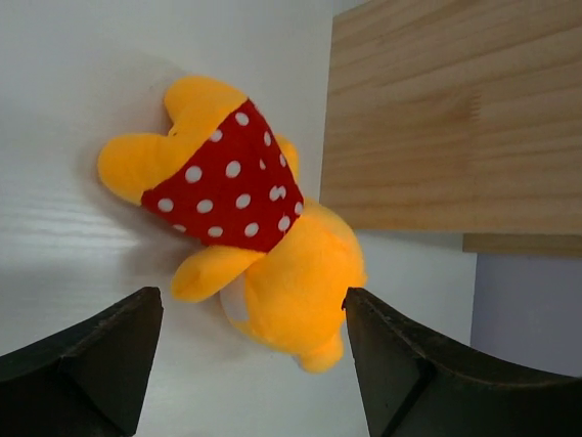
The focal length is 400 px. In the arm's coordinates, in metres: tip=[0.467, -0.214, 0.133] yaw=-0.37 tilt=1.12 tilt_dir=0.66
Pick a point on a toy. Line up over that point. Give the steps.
Toy: at (282, 260)
Going straight down, the gripper lands at: (112, 280)
Gap right in the image ≈ 0.069 m
Gap up in the image ≈ 0.010 m
Image right, in the arm's axes = (cos(yaw), sin(yaw)) = (cos(-0.37), sin(-0.37)) = (0.932, -0.362)
Image up, in the arm's axes = (-sin(yaw), cos(yaw)) = (0.362, 0.932)
Move = gap right × image right + gap up × image up = 0.069 × (0.932, -0.362) + 0.010 × (0.362, 0.932) = (0.068, -0.016) m
New position = tip + move = (0.467, -0.214) + (0.068, -0.016) = (0.535, -0.230) m
Distance to move = √(0.068² + (-0.016)²) = 0.070 m
Lined up before moving (within 0.02 m)? 0.070 ≥ 0.02, so no
